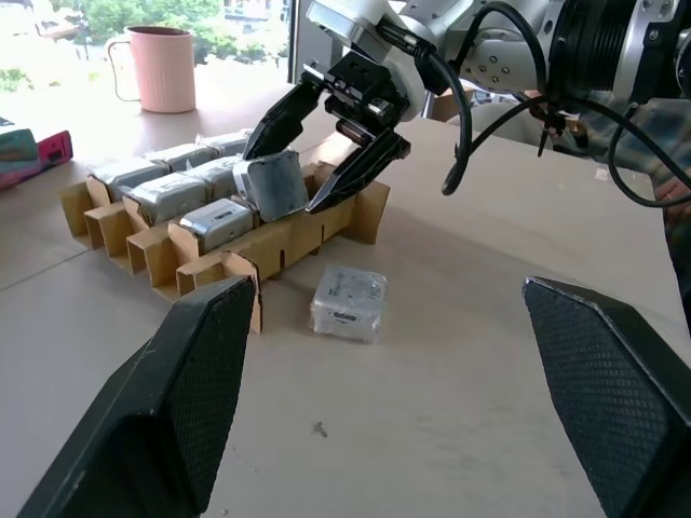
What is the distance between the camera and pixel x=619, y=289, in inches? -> 13.0 inches from the camera.
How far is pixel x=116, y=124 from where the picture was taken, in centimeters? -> Looks like 49.8 centimeters.
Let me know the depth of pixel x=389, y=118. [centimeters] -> The camera is 26.8 centimeters from pixel x=389, y=118.
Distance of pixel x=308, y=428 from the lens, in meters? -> The camera is 0.197 meters from pixel x=308, y=428.
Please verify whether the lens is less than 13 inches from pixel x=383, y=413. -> Yes
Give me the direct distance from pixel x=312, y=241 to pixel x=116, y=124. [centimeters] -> Around 34.8 centimeters.
